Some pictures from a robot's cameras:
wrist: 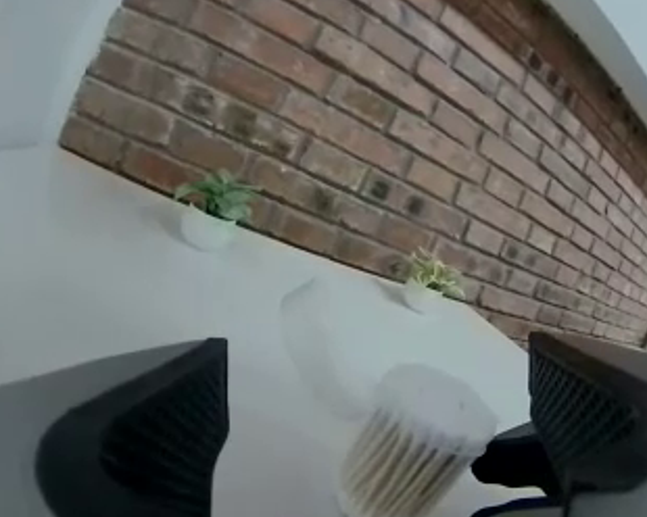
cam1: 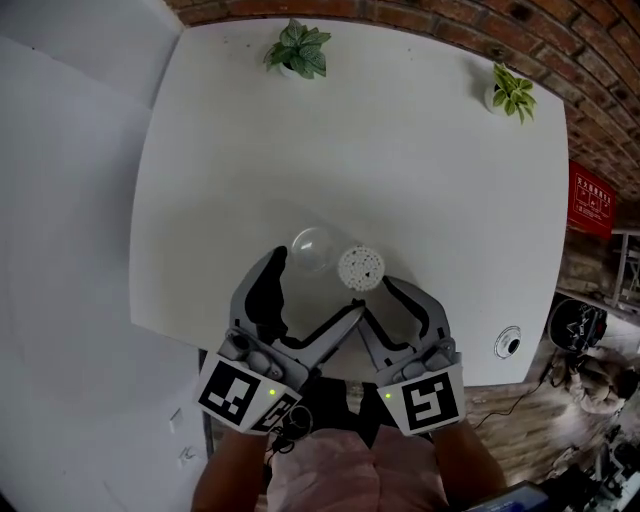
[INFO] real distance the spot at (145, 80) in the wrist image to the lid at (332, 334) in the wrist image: 43.3cm
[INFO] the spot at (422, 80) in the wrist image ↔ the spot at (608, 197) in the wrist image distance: 69.9cm
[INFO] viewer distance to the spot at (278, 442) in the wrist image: 18.4cm
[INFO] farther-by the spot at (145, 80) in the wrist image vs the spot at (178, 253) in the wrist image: 6.3cm
